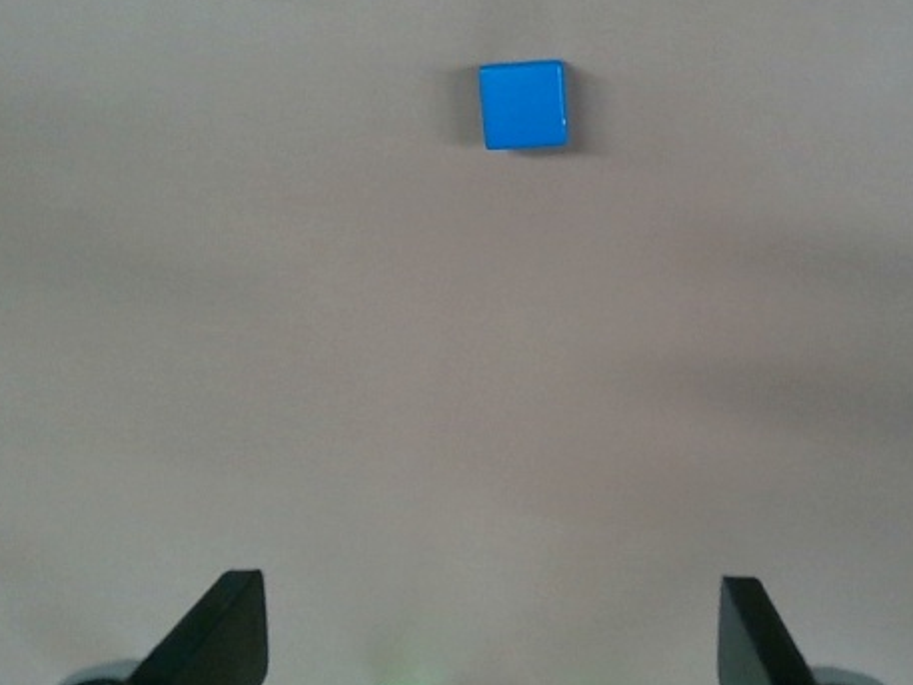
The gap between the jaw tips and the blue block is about 351 millimeters.
